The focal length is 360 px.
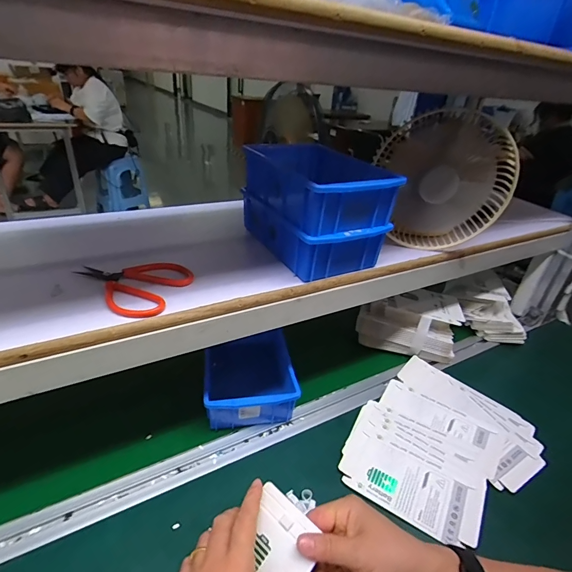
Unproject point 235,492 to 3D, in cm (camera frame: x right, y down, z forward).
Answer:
(-6.2, 25.5, 44.6)

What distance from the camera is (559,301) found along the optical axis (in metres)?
0.812

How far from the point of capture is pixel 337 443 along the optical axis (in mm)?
507

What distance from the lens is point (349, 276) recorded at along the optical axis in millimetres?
477

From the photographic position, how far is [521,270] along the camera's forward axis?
83.3 centimetres

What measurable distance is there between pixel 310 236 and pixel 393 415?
318 millimetres

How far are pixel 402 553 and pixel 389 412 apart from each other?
244 millimetres

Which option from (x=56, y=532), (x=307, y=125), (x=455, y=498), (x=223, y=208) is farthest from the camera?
(x=307, y=125)

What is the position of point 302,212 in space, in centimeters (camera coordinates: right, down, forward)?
(1.9, -8.4, 41.0)

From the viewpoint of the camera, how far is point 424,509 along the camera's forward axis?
1.444 feet

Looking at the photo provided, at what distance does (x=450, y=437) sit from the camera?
52.1 cm

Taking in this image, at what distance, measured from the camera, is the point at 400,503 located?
44.6 cm

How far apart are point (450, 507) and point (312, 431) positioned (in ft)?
0.631

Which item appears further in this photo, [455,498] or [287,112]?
[287,112]

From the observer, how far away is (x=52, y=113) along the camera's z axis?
2.290 m

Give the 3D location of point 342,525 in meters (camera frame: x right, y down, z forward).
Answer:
(0.053, 0.225, 0.339)

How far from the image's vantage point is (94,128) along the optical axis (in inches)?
94.73

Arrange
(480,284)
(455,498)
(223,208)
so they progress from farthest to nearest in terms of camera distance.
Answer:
(480,284), (223,208), (455,498)

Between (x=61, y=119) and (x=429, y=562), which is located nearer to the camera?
(x=429, y=562)

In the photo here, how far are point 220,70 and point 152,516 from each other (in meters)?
0.457

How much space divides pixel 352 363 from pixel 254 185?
0.381 m

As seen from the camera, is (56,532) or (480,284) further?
(480,284)

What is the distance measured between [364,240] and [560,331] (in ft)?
2.019
